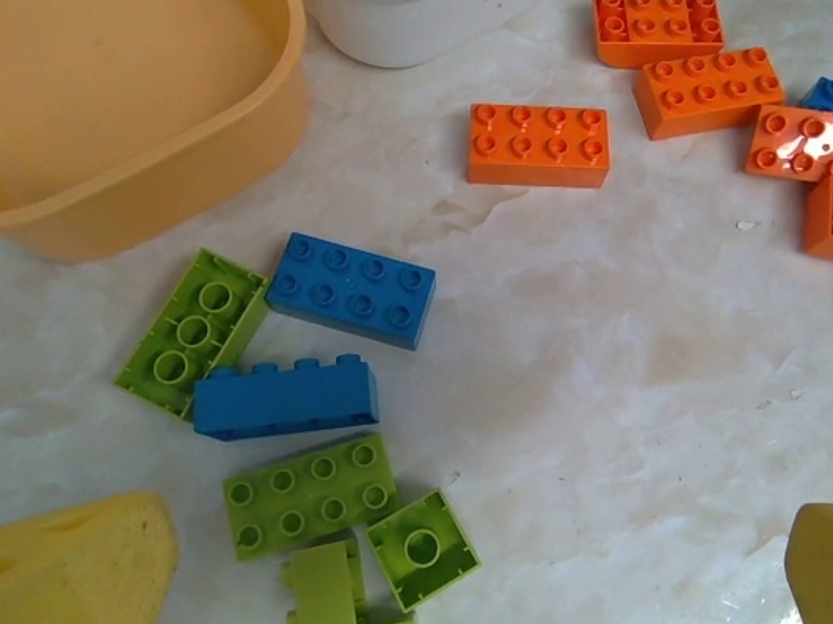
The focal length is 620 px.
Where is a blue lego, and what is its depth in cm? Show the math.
Pixel: (311, 397)
Endpoints: (194, 408), (376, 386)
Span in pixels = √((376 - 194)² + (408 - 386)²) = 183 px
Physical span ≈ 6.6 cm
Depth = focal length × physical span / span in pixels = 620 × 6.6 / 183 = 22.4 cm
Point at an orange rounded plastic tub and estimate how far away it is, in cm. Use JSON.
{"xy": [148, 87], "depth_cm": 29.8}
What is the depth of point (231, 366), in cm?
25.2
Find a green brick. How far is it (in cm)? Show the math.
Pixel: (207, 323)
Endpoints: (154, 403), (242, 268)
Span in pixels = √((242 - 154)² + (403 - 268)²) = 161 px
Physical span ≈ 6.4 cm
Depth = focal length × physical span / span in pixels = 620 × 6.4 / 161 = 24.6 cm
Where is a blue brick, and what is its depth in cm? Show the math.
Pixel: (350, 290)
Endpoints: (278, 270), (426, 311)
Span in pixels = √((426 - 278)² + (311 - 270)²) = 154 px
Physical span ≈ 6.3 cm
Depth = focal length × physical span / span in pixels = 620 × 6.3 / 154 = 25.4 cm
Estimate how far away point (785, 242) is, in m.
0.29
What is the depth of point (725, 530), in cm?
24.8
